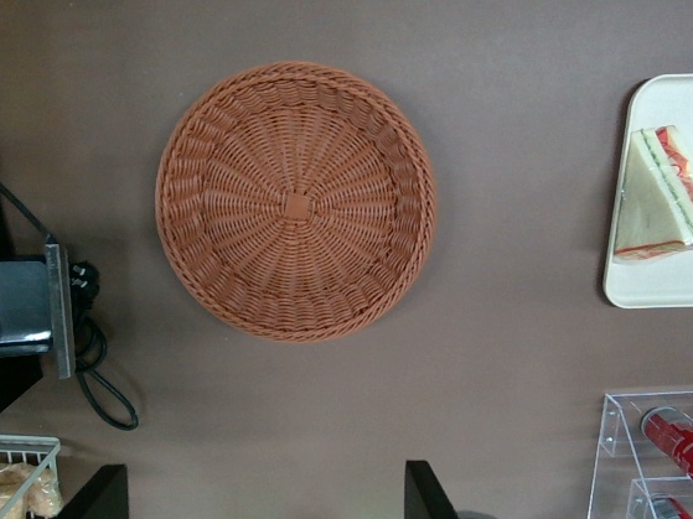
**Question:** Point to a cream tray, then give the depth in m.
**Answer:** (631,285), 0.588m

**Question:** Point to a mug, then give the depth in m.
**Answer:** I don't see the mug anywhere in the frame.

**Question:** Is distance camera to the round reddish-brown wicker basket @ (296,201) smaller than 0.3m?
**Answer:** No

